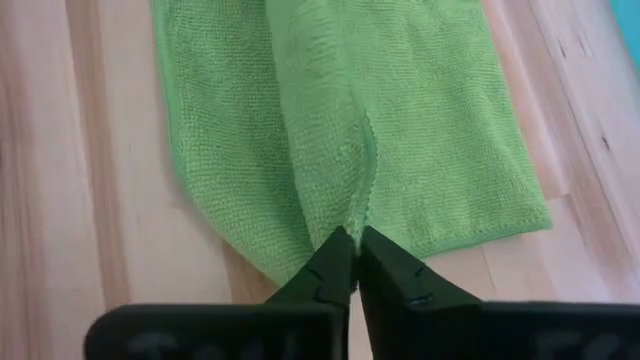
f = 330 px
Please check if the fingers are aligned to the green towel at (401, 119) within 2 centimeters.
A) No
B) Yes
A) No
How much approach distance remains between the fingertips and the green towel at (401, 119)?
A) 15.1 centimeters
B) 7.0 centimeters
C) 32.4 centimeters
B) 7.0 centimeters
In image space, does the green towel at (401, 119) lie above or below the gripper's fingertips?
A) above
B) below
A) above
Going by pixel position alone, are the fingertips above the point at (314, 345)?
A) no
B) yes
B) yes
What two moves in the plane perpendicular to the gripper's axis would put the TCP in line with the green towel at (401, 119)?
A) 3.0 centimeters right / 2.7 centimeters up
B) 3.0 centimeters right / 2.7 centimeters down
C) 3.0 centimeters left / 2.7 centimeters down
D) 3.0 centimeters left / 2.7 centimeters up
A) 3.0 centimeters right / 2.7 centimeters up
